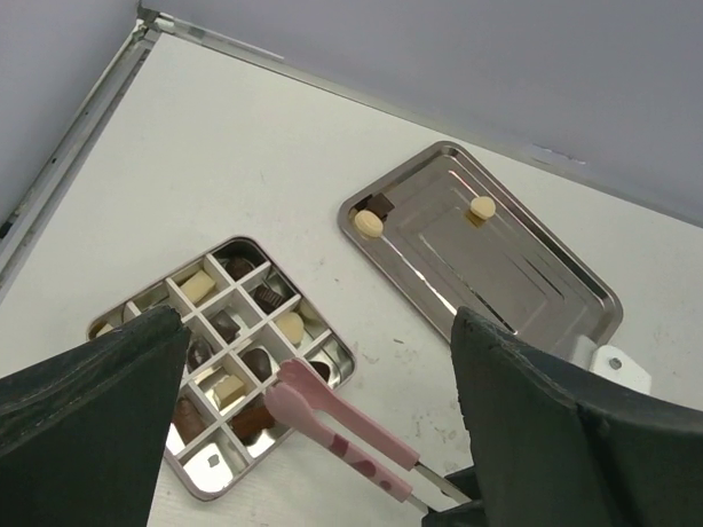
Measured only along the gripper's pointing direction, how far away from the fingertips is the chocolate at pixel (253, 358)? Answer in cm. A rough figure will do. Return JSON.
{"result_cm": 14}
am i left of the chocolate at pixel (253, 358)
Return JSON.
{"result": false}
